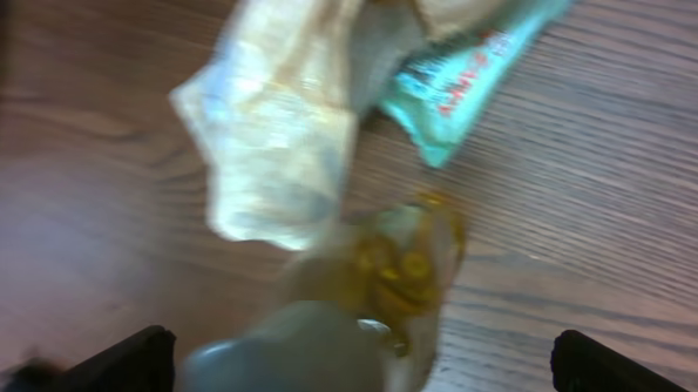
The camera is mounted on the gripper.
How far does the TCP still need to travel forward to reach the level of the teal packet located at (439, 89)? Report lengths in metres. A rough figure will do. 0.11
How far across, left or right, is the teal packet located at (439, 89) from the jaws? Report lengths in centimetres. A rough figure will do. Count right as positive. 3
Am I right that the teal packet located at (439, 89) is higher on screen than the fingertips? yes
